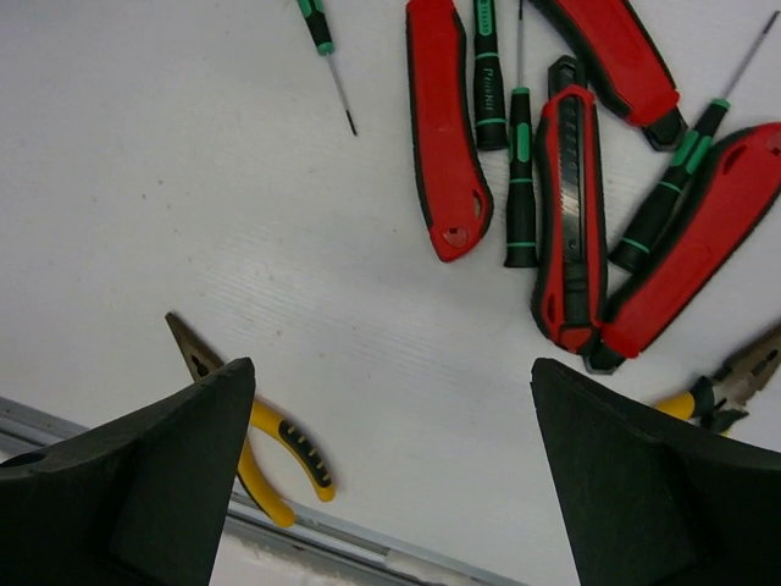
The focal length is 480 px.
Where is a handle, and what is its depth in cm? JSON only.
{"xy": [521, 208], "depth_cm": 26.1}
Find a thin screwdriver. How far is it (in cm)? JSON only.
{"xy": [321, 23], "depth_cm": 26.5}
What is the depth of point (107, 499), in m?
0.073
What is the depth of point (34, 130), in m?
0.309
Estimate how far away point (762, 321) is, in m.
0.266
